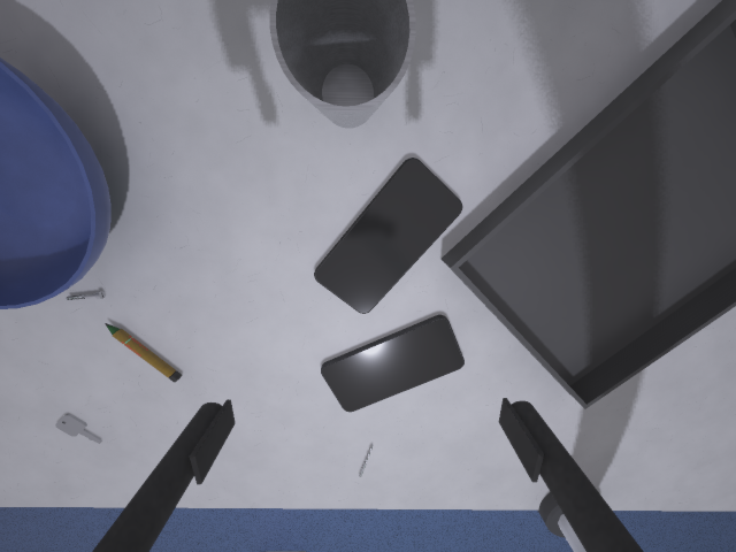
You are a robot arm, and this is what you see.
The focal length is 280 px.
Report the depth value at the bolt at [96, 294]. Give it in inches.

10.7

Tell me the distance between the bolt at [96, 294] and the pen at [144, 353]. Give it in inches.

2.9

Compute the depth of the tray at [622, 224] in camera coordinates. Give it in inches.

10.9

Camera-wise, pixel [653, 71] or the key at [76, 427], which is closer?

pixel [653, 71]

Estimate the true distance between the key at [76, 427] and the cup at [344, 52]. Give it in inches.

19.2

If you measured from the camera, would the phone at [389, 236] or the cup at [344, 52] be closer?

cup

